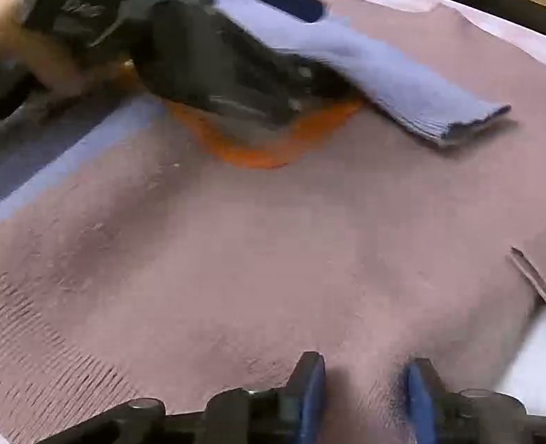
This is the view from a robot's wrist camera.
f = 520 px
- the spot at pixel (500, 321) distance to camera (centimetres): 17.0
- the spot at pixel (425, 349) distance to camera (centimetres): 15.1
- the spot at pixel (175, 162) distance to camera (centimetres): 23.0
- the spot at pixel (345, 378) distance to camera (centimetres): 14.3
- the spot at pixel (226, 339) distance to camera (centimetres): 15.5
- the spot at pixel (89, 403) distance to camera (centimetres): 13.7
